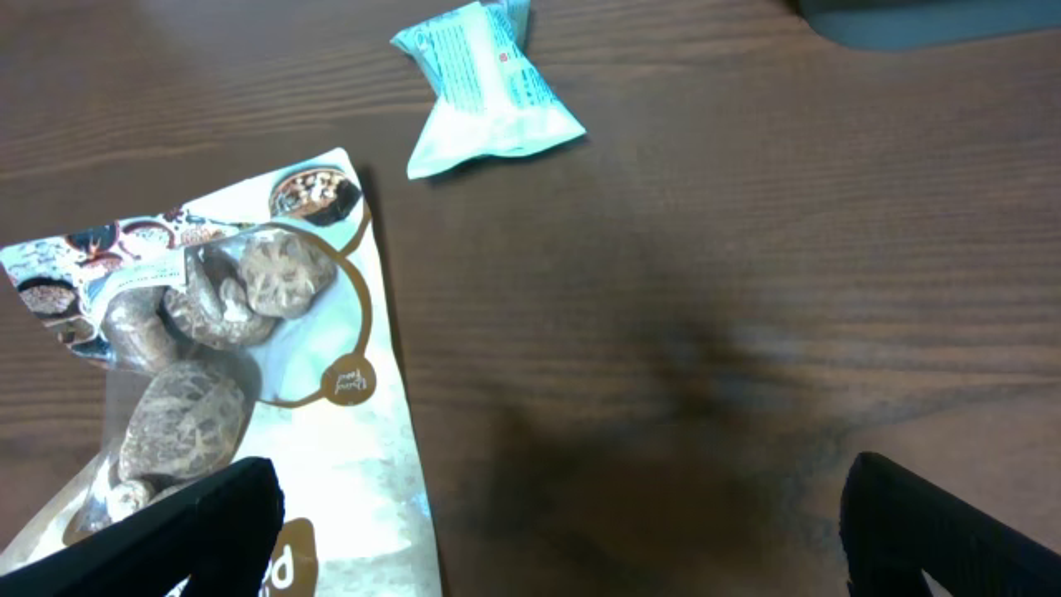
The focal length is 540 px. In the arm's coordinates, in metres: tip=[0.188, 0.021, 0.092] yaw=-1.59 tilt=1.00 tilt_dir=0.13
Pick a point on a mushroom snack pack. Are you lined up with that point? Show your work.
Mushroom snack pack: at (216, 297)
Where the gripper would land if lowered vertically: (597, 548)
Error right in the picture ≈ -0.153 m
Error up in the picture ≈ 0.096 m
Picture right, in the arm's axes = (cos(yaw), sin(yaw)) = (cos(-1.59), sin(-1.59)) = (-0.019, -1.000)
Picture up, in the arm's axes = (-sin(yaw), cos(yaw)) = (1.000, -0.019)
Move = error right · picture right + error up · picture up = -0.153 · (-0.019, -1.000) + 0.096 · (1.000, -0.019) = (0.099, 0.151) m
Target = tip + move = (0.188, 0.021) + (0.099, 0.151) = (0.287, 0.172) m
Distance to move = √(0.099² + 0.151²) = 0.181 m
Lined up (within 0.02 m)? 0.181 ≥ 0.02, so no
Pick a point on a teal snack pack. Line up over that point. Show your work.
Teal snack pack: at (503, 116)
Where the gripper would land if lowered vertically: (597, 548)
Error right in the picture ≈ -0.032 m
Error up in the picture ≈ 0.186 m
Picture right, in the arm's axes = (cos(yaw), sin(yaw)) = (cos(-1.59), sin(-1.59)) = (-0.019, -1.000)
Picture up, in the arm's axes = (-sin(yaw), cos(yaw)) = (1.000, -0.019)
Move = error right · picture right + error up · picture up = -0.032 · (-0.019, -1.000) + 0.186 · (1.000, -0.019) = (0.187, 0.028) m
Target = tip + move = (0.188, 0.021) + (0.187, 0.028) = (0.375, 0.049) m
Distance to move = √(0.187² + 0.028²) = 0.189 m
Lined up to begin with (within 0.02 m)? 0.189 ≥ 0.02, so no
